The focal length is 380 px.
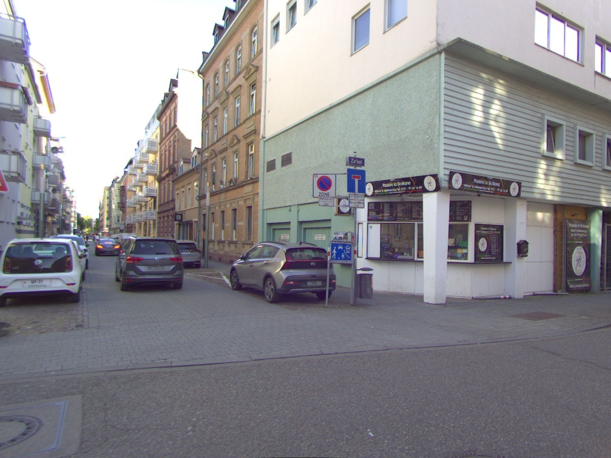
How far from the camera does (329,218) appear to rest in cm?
1383

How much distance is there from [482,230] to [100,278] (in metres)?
13.6

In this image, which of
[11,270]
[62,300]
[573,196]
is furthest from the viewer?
[573,196]

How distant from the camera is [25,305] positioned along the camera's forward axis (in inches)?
321

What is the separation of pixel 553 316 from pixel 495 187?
3.92m

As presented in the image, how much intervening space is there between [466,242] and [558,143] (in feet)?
15.6

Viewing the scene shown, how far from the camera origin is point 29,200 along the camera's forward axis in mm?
29310

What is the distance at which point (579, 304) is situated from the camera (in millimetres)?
9700

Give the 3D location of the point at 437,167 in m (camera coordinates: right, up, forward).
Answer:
(3.38, 1.50, 9.63)

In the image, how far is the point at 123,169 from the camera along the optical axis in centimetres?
7802

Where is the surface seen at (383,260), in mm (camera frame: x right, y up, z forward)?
(2455, -944, 11824)

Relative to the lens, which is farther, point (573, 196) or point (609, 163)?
point (609, 163)

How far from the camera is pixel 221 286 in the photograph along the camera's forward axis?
477 inches

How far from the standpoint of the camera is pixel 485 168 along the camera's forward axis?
10458mm

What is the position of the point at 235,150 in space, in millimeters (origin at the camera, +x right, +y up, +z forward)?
(-4303, 4610, 22931)

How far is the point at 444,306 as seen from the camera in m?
9.30

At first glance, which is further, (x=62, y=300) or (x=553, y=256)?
(x=553, y=256)

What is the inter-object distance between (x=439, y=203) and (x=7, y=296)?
10435mm

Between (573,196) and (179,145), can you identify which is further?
(179,145)

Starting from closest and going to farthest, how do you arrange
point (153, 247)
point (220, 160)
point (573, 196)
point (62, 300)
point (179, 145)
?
point (62, 300), point (153, 247), point (573, 196), point (220, 160), point (179, 145)

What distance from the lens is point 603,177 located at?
13.7 metres

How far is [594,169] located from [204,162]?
2328cm

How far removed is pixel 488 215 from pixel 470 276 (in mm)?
1926
